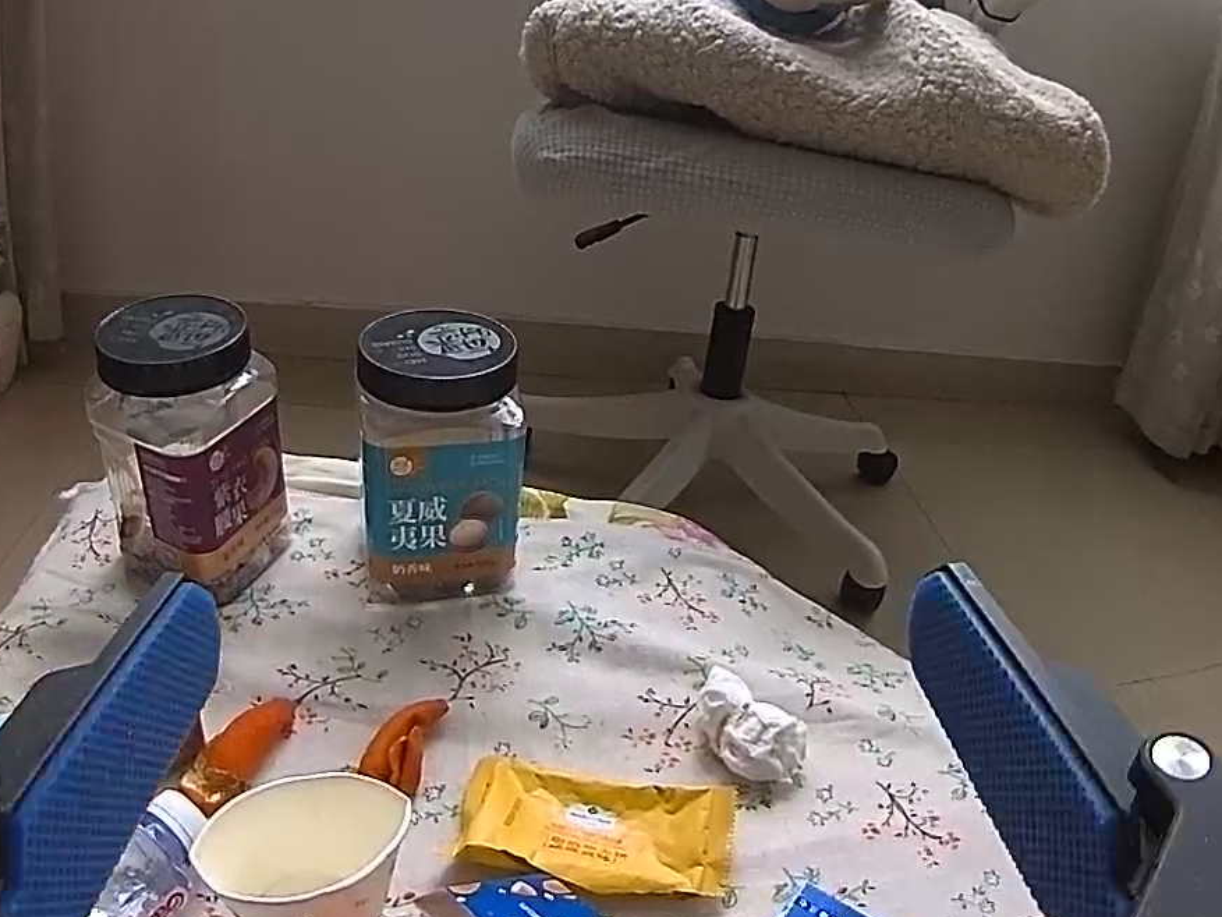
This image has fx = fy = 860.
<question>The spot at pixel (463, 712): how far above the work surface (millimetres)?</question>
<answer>0 millimeters</answer>
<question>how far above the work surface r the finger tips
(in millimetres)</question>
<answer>271 millimeters</answer>
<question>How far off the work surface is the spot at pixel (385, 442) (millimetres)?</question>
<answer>114 millimeters</answer>
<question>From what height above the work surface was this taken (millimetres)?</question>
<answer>354 millimeters</answer>
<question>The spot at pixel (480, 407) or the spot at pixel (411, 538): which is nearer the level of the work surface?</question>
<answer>The spot at pixel (411, 538)</answer>
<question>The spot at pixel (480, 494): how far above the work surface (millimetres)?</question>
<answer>79 millimeters</answer>
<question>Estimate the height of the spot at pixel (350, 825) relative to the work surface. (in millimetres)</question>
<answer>64 millimeters</answer>
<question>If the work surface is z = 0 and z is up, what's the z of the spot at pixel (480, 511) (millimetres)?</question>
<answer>66 millimeters</answer>
